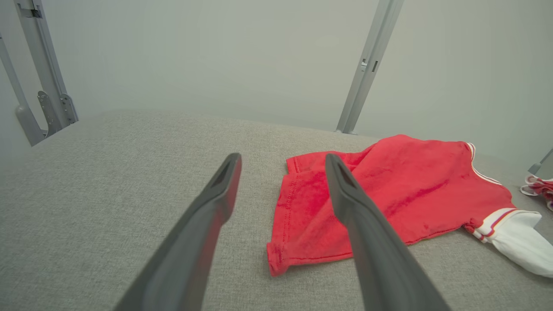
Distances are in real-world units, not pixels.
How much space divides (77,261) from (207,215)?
7.55 inches

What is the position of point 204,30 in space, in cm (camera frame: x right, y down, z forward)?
(-21.1, -34.8, 61.6)

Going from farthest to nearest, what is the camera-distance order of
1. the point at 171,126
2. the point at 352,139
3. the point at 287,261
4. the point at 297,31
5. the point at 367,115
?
the point at 367,115 → the point at 297,31 → the point at 352,139 → the point at 171,126 → the point at 287,261

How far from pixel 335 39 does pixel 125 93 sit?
2.339ft

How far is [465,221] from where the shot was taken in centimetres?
25.1

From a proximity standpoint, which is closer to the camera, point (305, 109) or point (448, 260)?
point (448, 260)

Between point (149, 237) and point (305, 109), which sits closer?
point (149, 237)

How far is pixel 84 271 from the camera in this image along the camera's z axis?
6.53 inches

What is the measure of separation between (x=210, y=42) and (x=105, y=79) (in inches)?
14.85

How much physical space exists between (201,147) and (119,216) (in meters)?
0.14

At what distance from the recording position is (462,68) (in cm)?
70.1

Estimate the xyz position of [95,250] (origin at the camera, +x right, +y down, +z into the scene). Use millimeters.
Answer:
(-161, 91, 180)

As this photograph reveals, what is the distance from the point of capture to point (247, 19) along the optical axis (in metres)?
0.61

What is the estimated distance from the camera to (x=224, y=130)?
0.40 meters

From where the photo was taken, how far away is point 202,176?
274 mm

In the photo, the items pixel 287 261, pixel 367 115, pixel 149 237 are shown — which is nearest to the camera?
pixel 287 261

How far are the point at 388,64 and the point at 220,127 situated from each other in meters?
0.60

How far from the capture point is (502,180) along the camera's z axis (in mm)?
413

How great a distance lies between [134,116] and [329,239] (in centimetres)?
40.8

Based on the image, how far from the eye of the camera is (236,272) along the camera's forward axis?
0.607 ft

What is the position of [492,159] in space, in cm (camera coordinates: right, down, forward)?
(56.0, 2.9, 52.2)

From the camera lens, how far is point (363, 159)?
301mm

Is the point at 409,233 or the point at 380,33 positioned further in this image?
the point at 380,33
